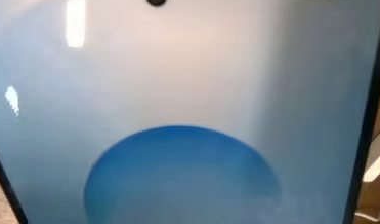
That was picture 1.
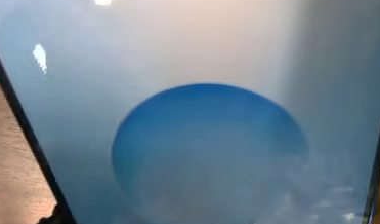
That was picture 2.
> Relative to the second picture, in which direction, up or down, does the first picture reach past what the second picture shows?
up
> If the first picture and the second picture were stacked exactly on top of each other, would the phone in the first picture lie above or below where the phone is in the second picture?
below
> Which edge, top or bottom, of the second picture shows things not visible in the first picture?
bottom
